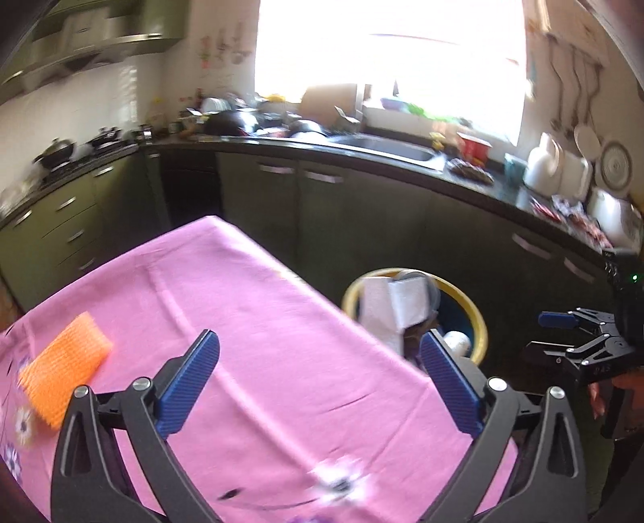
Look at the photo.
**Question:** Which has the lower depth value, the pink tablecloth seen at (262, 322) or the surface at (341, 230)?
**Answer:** Measured from the camera, the closer of the pink tablecloth seen at (262, 322) and the surface at (341, 230) is the pink tablecloth seen at (262, 322).

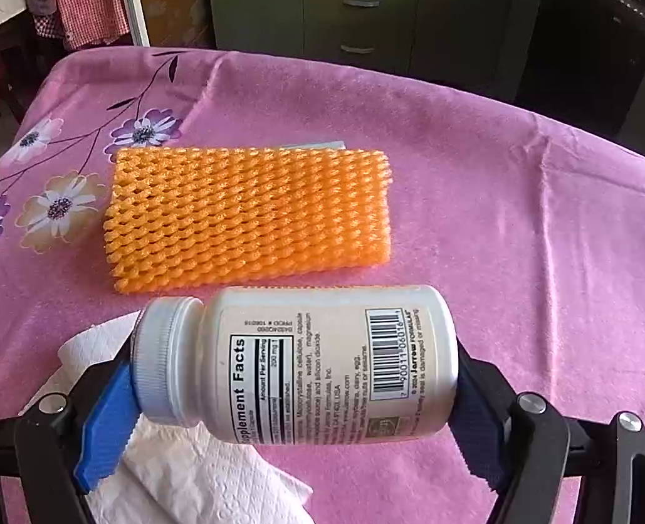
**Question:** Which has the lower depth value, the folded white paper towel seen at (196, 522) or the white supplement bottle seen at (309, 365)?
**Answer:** Measured from the camera, the closer of the folded white paper towel seen at (196, 522) and the white supplement bottle seen at (309, 365) is the white supplement bottle.

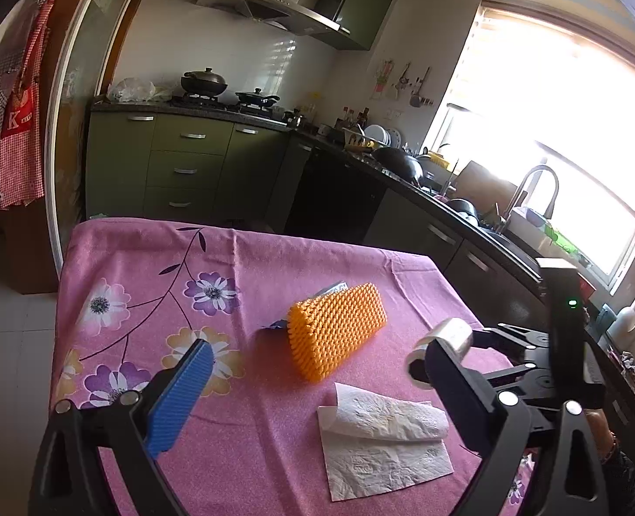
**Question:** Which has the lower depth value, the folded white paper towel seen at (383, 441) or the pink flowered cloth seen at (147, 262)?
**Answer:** Measured from the camera, the closer of the folded white paper towel seen at (383, 441) and the pink flowered cloth seen at (147, 262) is the folded white paper towel.

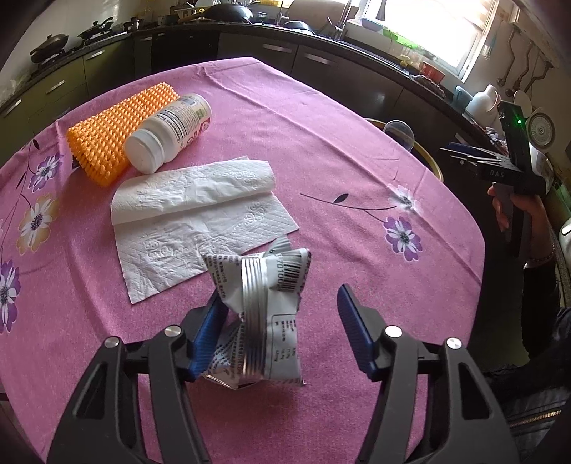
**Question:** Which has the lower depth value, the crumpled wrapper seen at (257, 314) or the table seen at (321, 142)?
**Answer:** Measured from the camera, the closer of the crumpled wrapper seen at (257, 314) and the table seen at (321, 142) is the crumpled wrapper.

